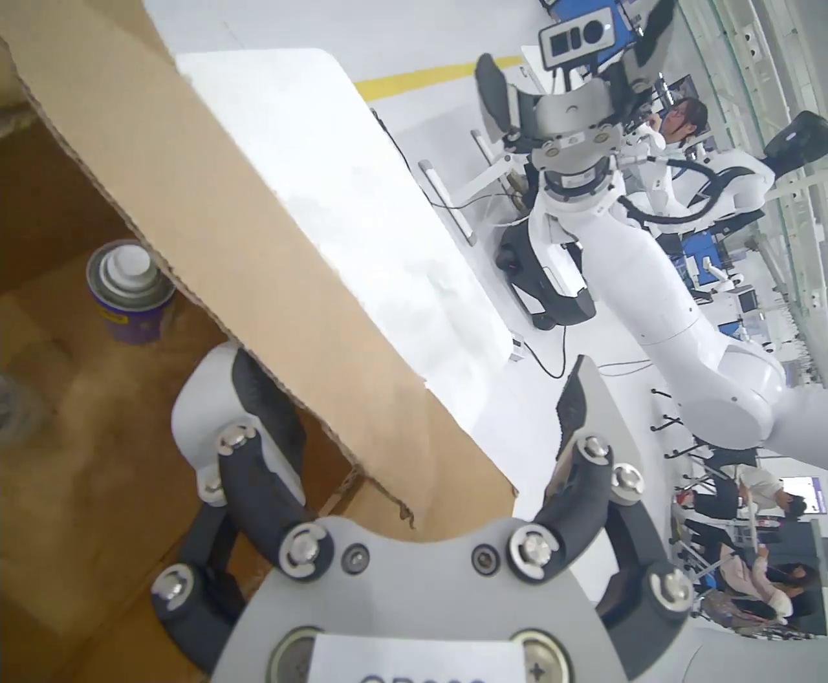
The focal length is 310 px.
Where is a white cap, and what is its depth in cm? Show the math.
Pixel: (127, 266)
Edges: (107, 254), (151, 283)
Size in the image = √((151 - 107)² + (283 - 254)²) = 53 px
True size ≈ 2.7 cm
Distance = focal length · true size / size in the image = 310 · 2.7 / 53 = 15.8 cm
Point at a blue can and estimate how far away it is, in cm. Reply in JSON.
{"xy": [133, 295], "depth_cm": 16.6}
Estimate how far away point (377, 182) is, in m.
0.456
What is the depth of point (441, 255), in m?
0.523
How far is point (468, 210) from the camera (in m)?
1.695
